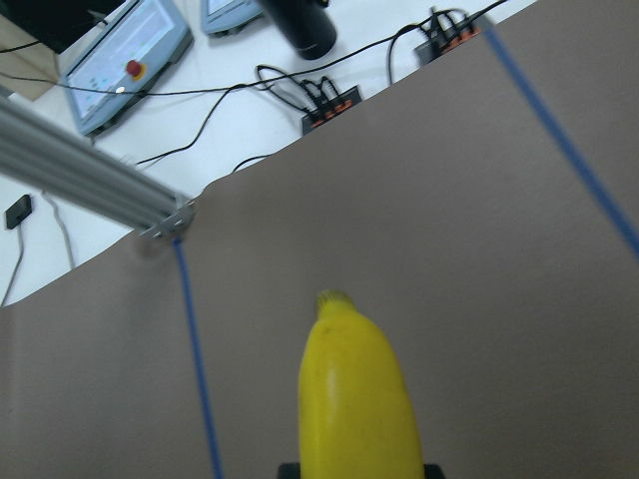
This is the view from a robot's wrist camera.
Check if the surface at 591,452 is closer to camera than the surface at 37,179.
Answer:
yes
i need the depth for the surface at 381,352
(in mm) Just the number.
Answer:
151
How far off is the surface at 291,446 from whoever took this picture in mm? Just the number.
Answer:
396
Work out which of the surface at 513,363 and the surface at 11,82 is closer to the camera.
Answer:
surface at 513,363
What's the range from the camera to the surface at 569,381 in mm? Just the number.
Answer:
318
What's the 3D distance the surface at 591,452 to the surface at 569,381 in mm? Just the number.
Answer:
45
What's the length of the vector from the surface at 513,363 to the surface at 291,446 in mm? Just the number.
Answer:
197
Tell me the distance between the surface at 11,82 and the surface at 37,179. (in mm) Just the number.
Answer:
775
